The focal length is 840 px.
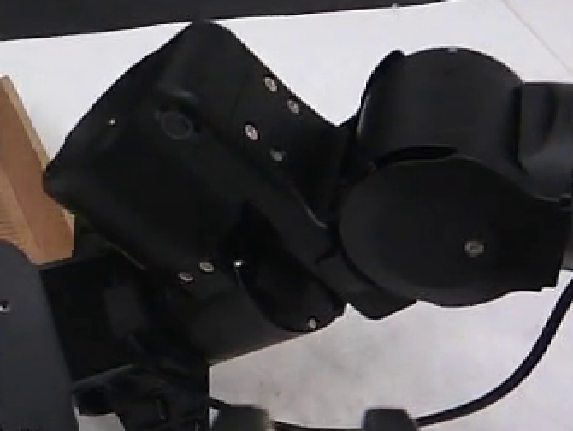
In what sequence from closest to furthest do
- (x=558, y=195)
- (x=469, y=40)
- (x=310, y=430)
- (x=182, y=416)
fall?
(x=558, y=195) → (x=182, y=416) → (x=310, y=430) → (x=469, y=40)

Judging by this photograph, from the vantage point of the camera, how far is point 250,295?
11.29 inches

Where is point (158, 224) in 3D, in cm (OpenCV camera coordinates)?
(-4.0, 0.3, 26.7)

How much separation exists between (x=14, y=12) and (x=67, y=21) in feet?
0.117

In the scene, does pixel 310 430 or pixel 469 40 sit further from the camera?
pixel 469 40

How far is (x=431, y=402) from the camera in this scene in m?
0.511

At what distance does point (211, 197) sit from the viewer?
264 mm

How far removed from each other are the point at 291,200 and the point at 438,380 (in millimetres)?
298

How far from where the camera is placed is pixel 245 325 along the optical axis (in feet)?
0.976

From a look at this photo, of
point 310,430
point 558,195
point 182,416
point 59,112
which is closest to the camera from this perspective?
point 558,195

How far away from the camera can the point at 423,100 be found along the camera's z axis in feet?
0.848

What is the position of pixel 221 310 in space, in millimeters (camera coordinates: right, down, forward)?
(-23, 33, 294)

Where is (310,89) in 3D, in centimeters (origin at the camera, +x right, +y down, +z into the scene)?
(1.9, -9.9, 67.0)

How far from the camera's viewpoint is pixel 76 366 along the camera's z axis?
28.8 cm

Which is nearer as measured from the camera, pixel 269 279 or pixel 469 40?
pixel 269 279

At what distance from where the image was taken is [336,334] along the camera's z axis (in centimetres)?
51.7

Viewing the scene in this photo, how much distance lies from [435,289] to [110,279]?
0.379 ft

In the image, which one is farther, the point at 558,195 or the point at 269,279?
the point at 269,279

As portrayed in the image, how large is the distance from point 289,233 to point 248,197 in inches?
0.76

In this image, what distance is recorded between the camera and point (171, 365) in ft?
1.012

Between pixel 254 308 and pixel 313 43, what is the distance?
462 mm

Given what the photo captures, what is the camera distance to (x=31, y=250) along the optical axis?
0.472 metres

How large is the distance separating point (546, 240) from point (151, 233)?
123 millimetres
